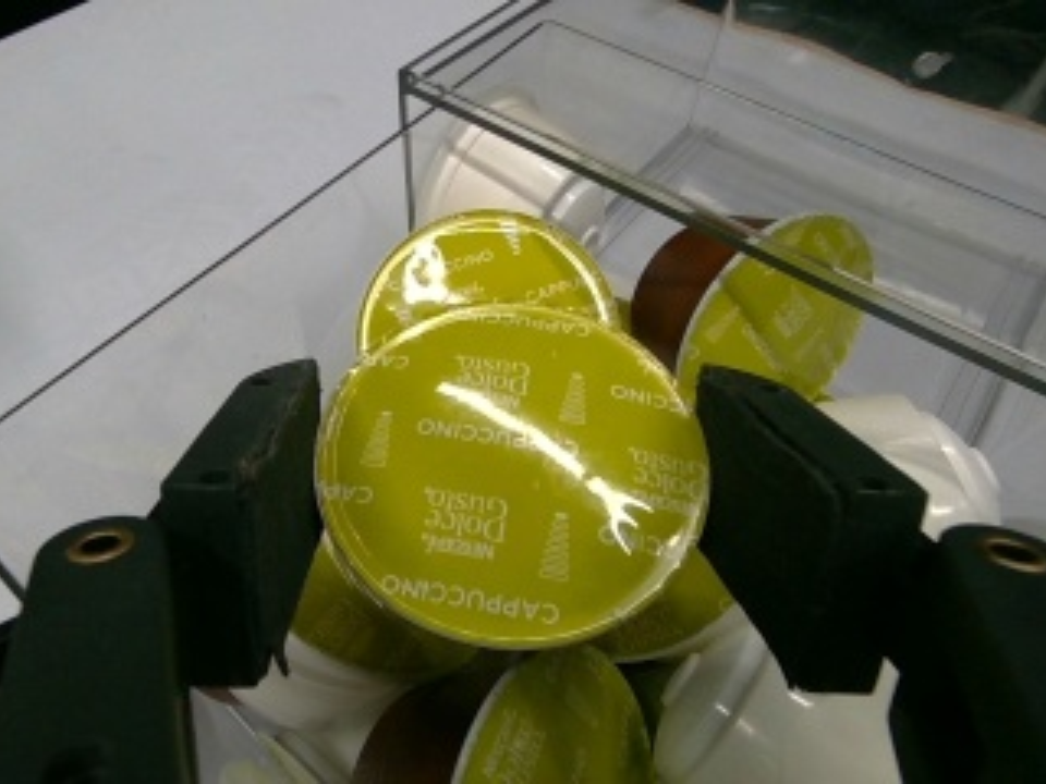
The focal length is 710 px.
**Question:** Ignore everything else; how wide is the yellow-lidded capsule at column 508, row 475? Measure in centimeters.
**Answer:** Looks like 4.8cm.

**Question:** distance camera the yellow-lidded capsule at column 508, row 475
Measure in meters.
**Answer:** 0.088m from the camera.

